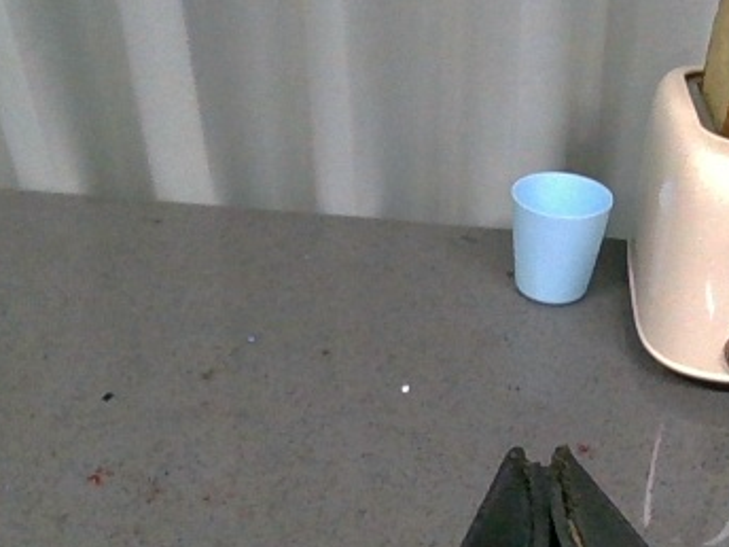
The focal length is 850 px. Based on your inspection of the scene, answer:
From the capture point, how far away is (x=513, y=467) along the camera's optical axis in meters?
0.090

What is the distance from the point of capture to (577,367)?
1.912 feet

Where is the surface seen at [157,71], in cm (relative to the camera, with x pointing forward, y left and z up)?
(74.4, 17.4, 17.1)

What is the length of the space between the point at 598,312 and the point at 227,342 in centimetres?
28.2

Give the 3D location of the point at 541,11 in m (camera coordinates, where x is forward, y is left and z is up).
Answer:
(0.657, -0.139, 0.205)

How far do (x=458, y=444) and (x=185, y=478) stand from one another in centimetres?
16.3

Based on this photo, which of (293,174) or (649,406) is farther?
(293,174)

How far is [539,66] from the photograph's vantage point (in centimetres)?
68.0

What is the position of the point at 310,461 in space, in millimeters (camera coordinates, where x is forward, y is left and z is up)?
(508, 31, -112)

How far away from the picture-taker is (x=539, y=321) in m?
0.637

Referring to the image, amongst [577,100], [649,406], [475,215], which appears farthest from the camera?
[475,215]

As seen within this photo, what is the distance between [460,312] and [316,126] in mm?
219

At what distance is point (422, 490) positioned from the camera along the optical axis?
1.583 ft

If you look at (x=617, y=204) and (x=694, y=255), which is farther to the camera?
(x=617, y=204)

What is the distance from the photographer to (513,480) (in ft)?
0.289

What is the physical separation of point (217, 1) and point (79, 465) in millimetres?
397

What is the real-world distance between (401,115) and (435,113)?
0.097ft

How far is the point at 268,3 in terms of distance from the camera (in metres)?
0.714

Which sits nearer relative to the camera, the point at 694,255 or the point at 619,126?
the point at 694,255

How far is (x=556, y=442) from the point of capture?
0.516 meters

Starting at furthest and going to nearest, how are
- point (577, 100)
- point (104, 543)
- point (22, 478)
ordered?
point (577, 100), point (22, 478), point (104, 543)

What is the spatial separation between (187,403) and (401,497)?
0.533 feet

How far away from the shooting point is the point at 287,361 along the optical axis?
599mm
